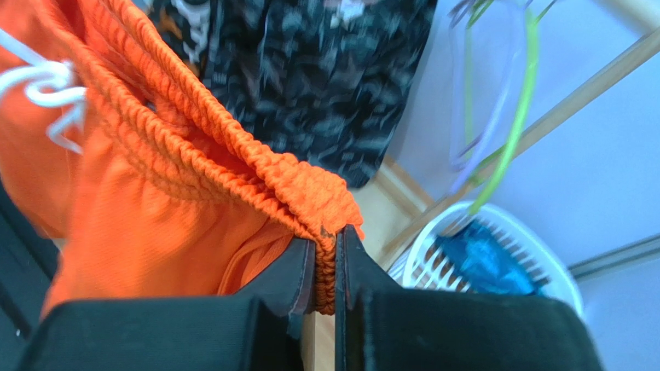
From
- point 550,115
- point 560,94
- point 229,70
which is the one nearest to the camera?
point 550,115

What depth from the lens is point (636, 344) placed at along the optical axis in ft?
1.77

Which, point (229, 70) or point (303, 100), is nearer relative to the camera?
point (229, 70)

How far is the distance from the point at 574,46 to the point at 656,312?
17.66 inches

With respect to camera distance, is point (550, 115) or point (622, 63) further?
point (550, 115)

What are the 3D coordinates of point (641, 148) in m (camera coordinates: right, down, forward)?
(0.529, -0.064, 0.602)

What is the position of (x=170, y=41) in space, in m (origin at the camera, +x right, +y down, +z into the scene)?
(-0.219, -0.198, 0.479)

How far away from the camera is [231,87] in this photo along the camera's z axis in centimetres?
58.5

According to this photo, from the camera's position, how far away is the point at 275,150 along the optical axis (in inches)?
29.94

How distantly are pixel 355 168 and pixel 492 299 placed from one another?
79.5 centimetres

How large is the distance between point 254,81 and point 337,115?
28.1 cm

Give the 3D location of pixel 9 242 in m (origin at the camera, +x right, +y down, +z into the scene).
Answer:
(-0.488, 0.086, 0.522)

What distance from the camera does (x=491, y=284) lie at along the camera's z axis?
722 mm

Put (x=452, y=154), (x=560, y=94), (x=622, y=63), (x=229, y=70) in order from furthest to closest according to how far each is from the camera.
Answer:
(x=452, y=154), (x=560, y=94), (x=229, y=70), (x=622, y=63)

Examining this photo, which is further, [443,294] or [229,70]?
[229,70]

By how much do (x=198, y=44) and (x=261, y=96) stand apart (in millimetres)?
172

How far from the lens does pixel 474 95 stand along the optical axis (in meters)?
0.74

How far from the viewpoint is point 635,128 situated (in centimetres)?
59.6

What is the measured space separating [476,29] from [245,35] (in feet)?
1.45

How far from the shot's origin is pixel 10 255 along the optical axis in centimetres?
51.3

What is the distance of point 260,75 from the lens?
577 millimetres

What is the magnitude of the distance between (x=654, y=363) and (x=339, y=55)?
0.66m

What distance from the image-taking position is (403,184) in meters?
0.92
